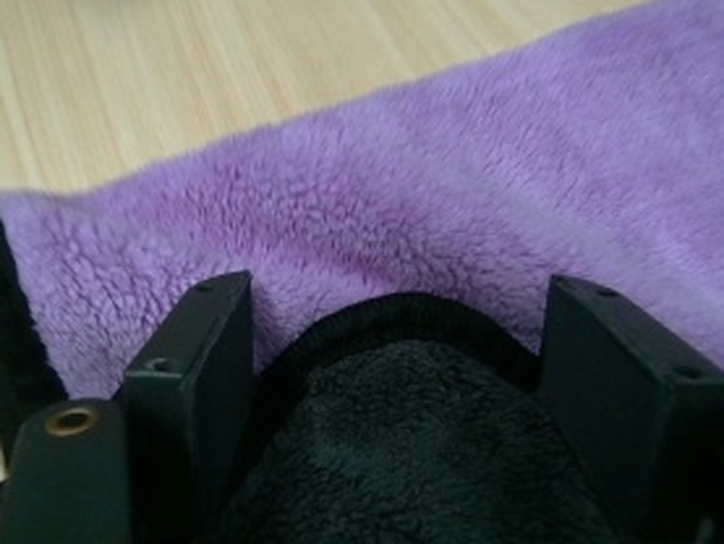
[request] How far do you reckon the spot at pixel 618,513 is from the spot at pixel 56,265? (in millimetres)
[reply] 100 millimetres
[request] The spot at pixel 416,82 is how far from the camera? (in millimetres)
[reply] 136 millimetres
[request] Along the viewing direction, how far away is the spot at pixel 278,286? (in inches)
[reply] 4.1 inches
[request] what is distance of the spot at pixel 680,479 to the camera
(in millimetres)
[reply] 67 millimetres
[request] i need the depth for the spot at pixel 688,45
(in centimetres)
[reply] 14.4 centimetres
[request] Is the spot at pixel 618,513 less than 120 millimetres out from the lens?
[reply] Yes
